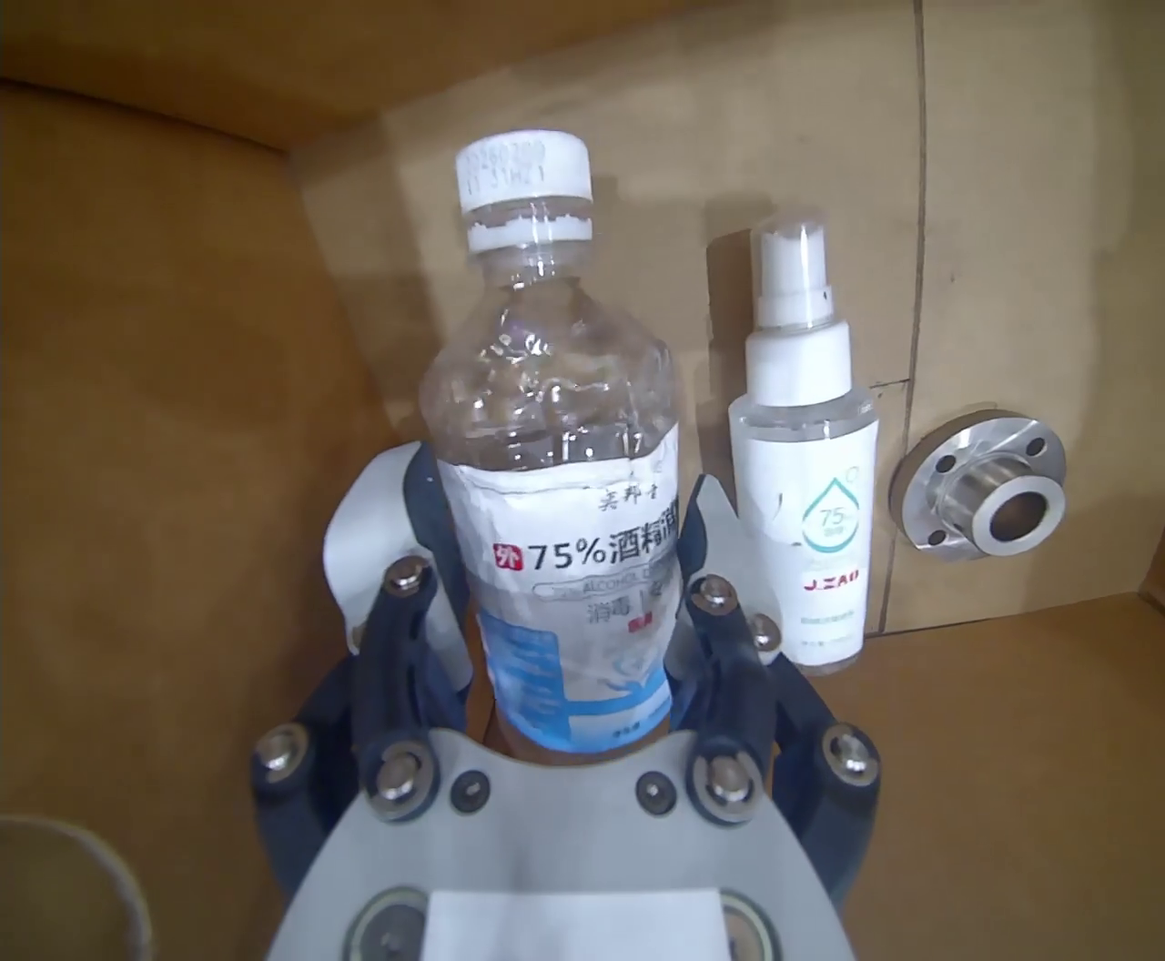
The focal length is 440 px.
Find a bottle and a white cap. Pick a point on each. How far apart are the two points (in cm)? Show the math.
Bottle: at (548, 409), depth ≈ 8.6 cm
White cap: at (515, 165), depth ≈ 7.9 cm
Difference in the image plane ≈ 4.5 cm
Depth difference = 8.6 - 7.9 = 0.7 cm
Total distance = √(difference in the image plane² + depth difference²) = √(4.5² + 0.7²) = 4.6 cm
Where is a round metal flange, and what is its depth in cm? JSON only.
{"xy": [980, 485], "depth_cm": 13.0}
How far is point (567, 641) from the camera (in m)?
0.105
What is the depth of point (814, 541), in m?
0.126
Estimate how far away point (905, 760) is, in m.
0.138
